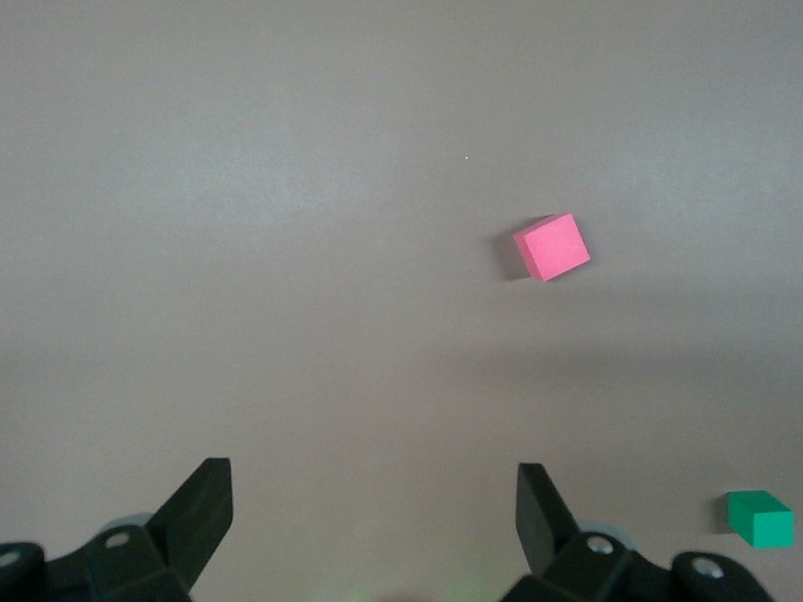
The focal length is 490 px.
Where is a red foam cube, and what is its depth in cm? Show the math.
Pixel: (550, 245)
Opposite edges: (539, 221), (564, 272)
Size in the image = √((564 - 539)² + (272 - 221)²) = 57 px
Physical size ≈ 6.5 cm
Depth = focal length × physical size / size in the image = 490 × 6.5 / 57 = 55.9 cm
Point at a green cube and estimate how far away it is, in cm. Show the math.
Pixel: (759, 517)
Opposite edges: (760, 491), (760, 547)
Size in the image = 547 - 491 = 56 px
Physical size ≈ 7.2 cm
Depth = focal length × physical size / size in the image = 490 × 7.2 / 56 = 63.0 cm
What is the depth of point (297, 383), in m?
0.647
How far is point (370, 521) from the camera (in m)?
0.677
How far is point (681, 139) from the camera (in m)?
0.588
